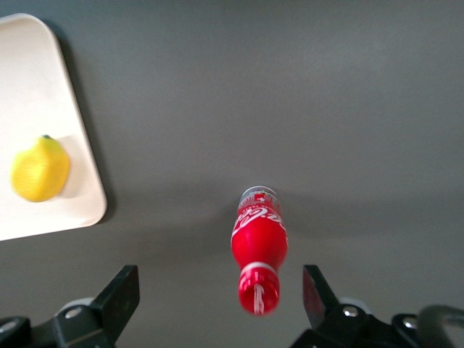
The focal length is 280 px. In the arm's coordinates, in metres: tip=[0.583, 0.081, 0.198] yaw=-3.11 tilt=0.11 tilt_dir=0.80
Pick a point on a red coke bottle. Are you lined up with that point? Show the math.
Red coke bottle: at (258, 242)
Spot straight below the gripper: (240, 184)
Error right in the picture ≈ 0.023 m
Error up in the picture ≈ -0.009 m
Picture right, in the arm's axes = (cos(yaw), sin(yaw)) = (cos(-3.11), sin(-3.11)) = (-1.000, -0.032)
Picture up, in the arm's axes = (-sin(yaw), cos(yaw)) = (0.032, -1.000)
Move = error right * picture right + error up * picture up = 0.023 * (-1.000, -0.032) + (-0.009) * (0.032, -1.000) = (-0.023, 0.008) m
Goal = tip + move = (0.583, 0.081) + (-0.023, 0.008) = (0.560, 0.089) m
Distance to move = sqrt((-0.023)^2 + 0.008^2) = 0.024 m
Lined up (within 0.02 m)? 0.024 >= 0.02, so no
